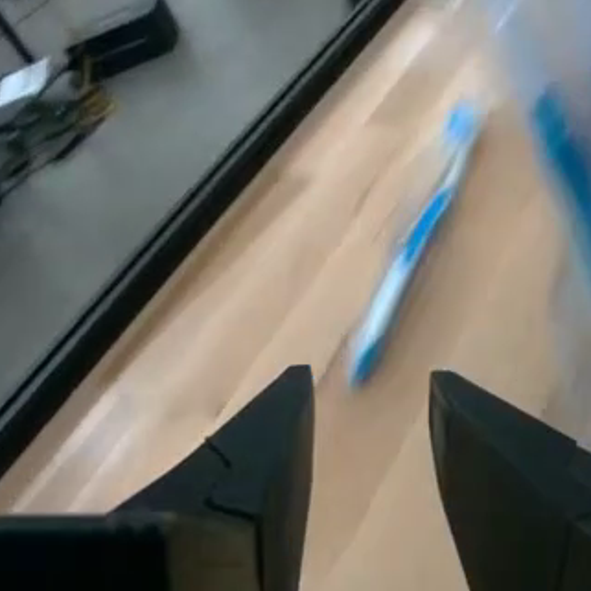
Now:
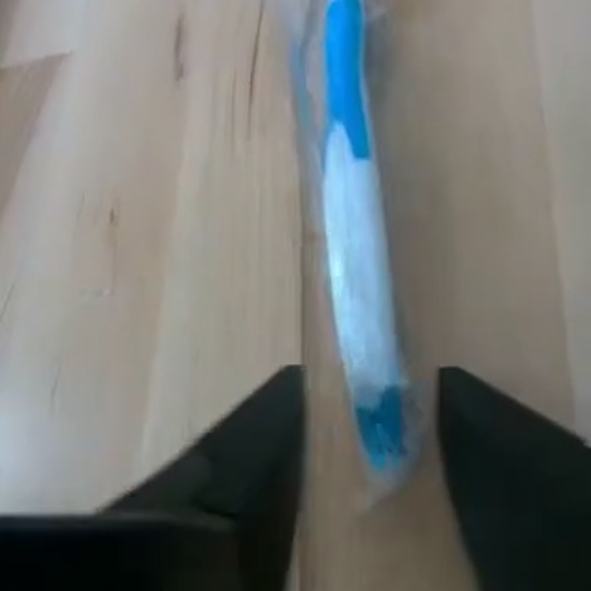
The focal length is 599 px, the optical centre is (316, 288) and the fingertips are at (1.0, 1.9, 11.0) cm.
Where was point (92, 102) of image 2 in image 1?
[312, 207]
